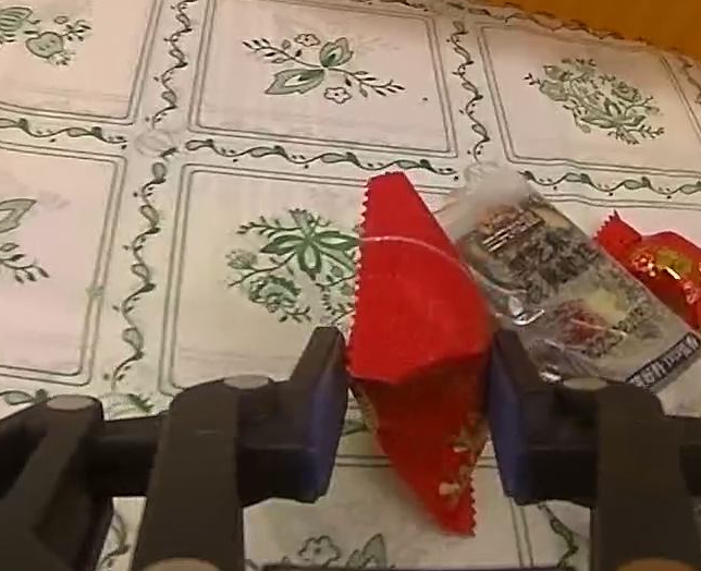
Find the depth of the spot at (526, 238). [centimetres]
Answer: About 20.7 centimetres.
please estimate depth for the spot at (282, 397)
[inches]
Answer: Roughly 4.3 inches.
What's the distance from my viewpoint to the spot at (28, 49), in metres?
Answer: It's roughly 0.243 metres from the lens.
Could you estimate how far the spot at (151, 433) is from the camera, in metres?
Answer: The spot at (151, 433) sits about 0.098 metres away.
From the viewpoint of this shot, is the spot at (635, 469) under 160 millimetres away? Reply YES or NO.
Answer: YES
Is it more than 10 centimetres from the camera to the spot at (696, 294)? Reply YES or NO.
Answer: YES
